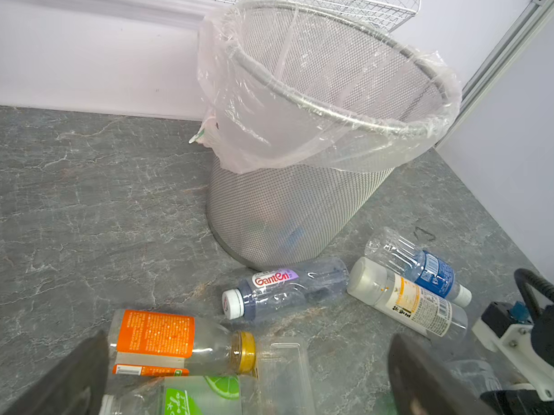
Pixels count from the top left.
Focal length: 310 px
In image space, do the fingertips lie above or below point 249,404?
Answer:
above
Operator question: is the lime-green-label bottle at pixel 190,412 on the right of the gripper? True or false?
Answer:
false
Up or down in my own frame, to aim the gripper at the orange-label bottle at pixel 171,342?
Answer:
down
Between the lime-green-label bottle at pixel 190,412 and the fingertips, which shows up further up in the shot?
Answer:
the fingertips
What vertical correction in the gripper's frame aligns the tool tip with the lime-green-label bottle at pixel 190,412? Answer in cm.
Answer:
21.7 cm down
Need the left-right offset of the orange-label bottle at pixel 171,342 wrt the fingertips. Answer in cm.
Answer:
6.8 cm to the left
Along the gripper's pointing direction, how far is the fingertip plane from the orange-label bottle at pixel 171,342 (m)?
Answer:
~0.152 m
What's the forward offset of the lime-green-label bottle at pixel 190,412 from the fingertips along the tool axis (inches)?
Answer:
~4.0 in
